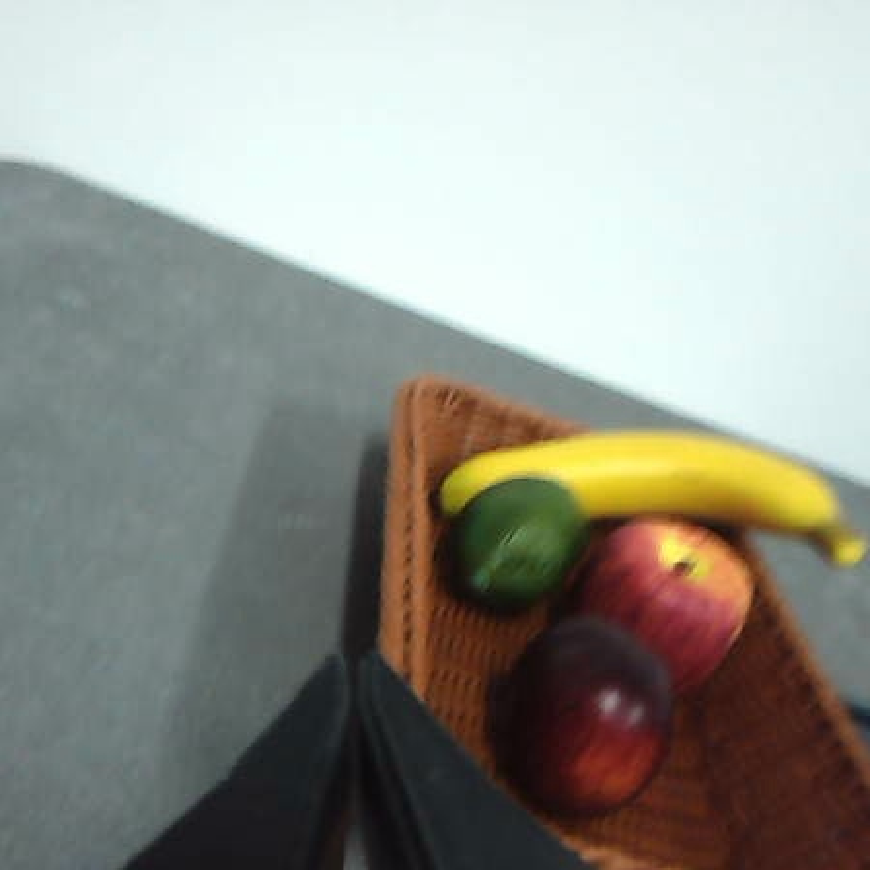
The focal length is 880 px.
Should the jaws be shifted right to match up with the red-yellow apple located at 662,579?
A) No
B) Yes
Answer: B
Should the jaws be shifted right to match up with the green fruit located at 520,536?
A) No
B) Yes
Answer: B
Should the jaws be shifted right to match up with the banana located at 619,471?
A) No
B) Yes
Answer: B
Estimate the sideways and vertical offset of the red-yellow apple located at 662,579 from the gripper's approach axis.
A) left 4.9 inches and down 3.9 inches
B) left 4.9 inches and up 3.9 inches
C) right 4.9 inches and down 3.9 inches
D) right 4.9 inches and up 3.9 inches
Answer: C
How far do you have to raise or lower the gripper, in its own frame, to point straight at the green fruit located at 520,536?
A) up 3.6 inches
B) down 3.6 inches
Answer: B
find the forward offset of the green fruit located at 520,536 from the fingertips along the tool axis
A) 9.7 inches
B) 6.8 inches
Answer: A
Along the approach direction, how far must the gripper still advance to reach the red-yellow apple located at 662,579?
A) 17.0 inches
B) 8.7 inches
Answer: B
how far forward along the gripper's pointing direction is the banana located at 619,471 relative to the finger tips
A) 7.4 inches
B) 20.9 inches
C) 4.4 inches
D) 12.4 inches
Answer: D
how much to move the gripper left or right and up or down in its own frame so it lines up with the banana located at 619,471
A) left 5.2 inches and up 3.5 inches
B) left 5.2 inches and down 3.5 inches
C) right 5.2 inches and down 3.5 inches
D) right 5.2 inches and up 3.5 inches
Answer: C
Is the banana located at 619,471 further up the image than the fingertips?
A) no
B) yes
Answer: B
